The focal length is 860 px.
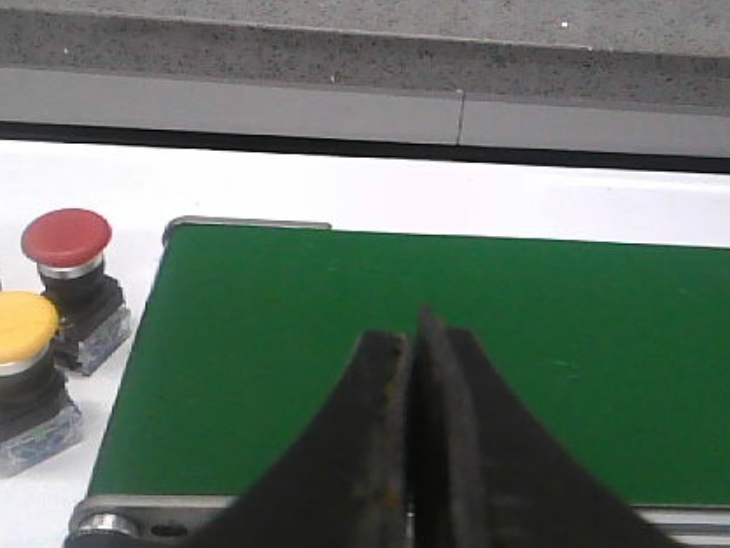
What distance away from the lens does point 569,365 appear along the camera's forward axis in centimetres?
36.4

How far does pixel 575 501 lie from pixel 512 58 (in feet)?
1.63

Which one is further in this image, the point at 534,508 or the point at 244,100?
the point at 244,100

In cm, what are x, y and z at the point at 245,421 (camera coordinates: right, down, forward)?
(-4.4, 5.5, 33.4)

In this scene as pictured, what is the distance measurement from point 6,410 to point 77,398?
2.18 inches

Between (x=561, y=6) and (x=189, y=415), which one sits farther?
(x=561, y=6)

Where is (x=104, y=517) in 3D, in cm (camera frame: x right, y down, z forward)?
(-8.6, 8.0, 30.3)

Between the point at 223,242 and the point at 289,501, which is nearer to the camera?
the point at 289,501

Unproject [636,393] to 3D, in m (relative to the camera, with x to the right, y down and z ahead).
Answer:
(0.111, 0.049, 0.354)

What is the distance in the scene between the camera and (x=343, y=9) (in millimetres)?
555

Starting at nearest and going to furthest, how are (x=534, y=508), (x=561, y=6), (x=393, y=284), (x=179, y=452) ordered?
(x=534, y=508) < (x=179, y=452) < (x=393, y=284) < (x=561, y=6)

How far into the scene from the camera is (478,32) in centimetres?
54.1

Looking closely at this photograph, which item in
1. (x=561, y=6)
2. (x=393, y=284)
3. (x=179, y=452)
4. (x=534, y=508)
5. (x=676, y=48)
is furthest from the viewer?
(x=561, y=6)

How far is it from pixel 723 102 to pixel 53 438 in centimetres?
45.2

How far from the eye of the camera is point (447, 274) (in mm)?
403

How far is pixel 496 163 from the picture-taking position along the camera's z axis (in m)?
0.60

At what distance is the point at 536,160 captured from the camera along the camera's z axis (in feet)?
1.98

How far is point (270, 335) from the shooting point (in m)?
0.37

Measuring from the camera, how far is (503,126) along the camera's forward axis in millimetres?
584

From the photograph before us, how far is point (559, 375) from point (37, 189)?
1.163 feet

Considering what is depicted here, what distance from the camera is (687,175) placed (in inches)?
23.56

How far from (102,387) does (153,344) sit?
0.09m

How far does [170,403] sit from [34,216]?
241 mm
